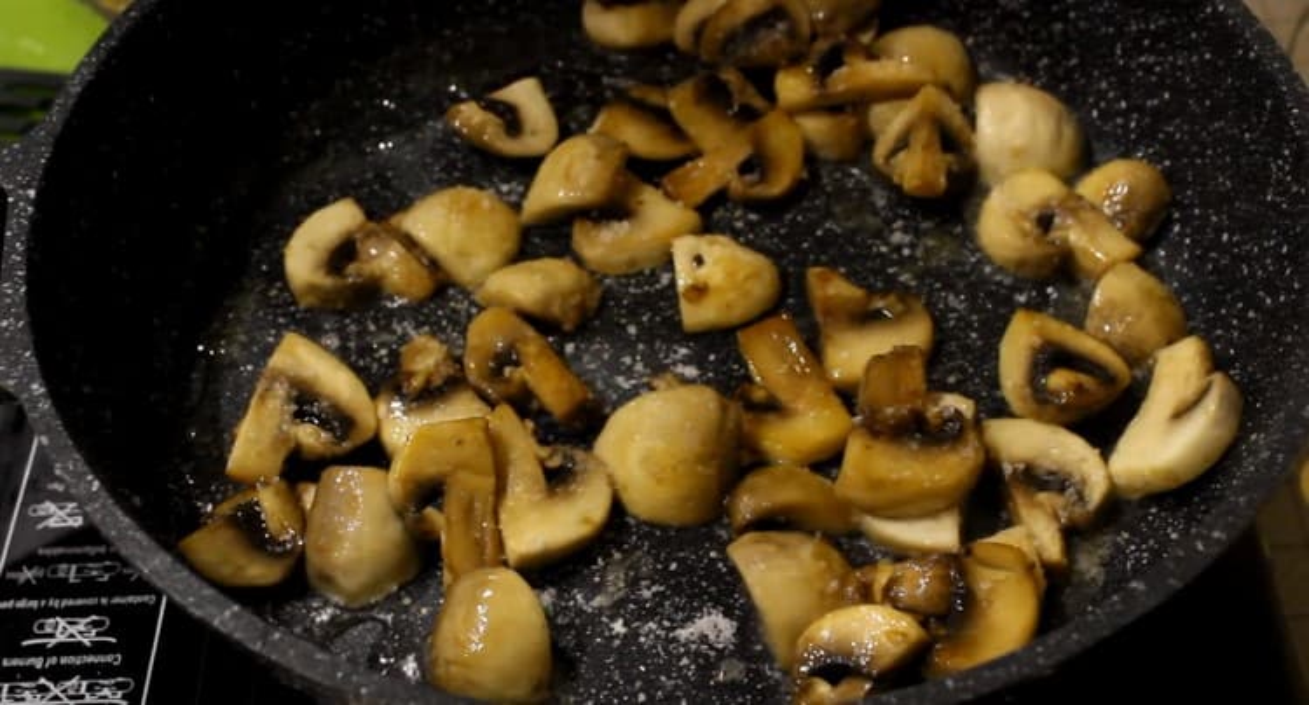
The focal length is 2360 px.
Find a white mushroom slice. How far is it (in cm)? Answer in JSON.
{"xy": [541, 499], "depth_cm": 49.4}
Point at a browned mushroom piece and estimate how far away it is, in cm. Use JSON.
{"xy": [908, 442], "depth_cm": 49.0}
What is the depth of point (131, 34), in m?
0.528
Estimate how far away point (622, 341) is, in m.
0.533
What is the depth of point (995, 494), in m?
0.504
